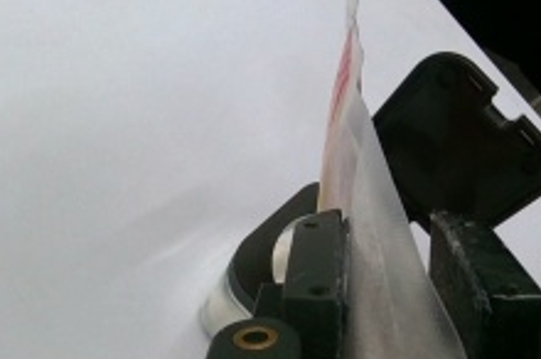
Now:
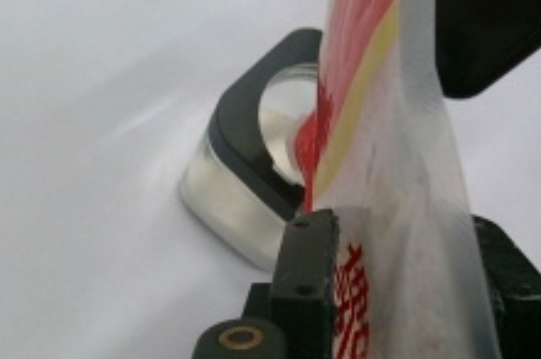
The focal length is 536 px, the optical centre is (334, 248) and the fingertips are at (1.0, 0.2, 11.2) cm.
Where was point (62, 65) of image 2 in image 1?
[106, 203]
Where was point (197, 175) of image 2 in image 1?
[216, 307]
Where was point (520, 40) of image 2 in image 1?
[515, 194]
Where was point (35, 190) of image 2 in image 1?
[72, 314]
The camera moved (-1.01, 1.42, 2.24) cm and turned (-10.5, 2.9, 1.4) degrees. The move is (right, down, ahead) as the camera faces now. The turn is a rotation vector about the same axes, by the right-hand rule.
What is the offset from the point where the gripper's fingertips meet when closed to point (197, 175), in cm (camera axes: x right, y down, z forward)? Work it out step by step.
Match in image 1: (216, 307)
Lens distortion: small
Without the rotation = (216, 307) rotated by (10.5, -2.9, -1.4) degrees = (188, 212)
Disparity in y = 212 - 175 = 37 px
Pixels from centre = 212 - 248 = -36 px
Depth = (focal length · move down - pixels from centre · move ahead) / disparity = (536 · 1.42 - (-36) · 2.24) / 37 = (761.12 - (-80.64)) / 37 = 841.76 / 37 = 22.8 cm
Right of the camera = (x - centre x) · depth / focal length = (197 - 334) · 22.8 / 536 = -5.8 cm
Down from the camera = (y - centre y) · depth / focal length = (175 - 248) · 22.8 / 536 = -3.1 cm
Offset = (right, down, depth) - fingertips = (-5.8, -3.1, 22.8) - (1.0, 0.2, 11.2) = (-6.8, -3.3, 11.6) cm
Is that point where the fingertips would close? no
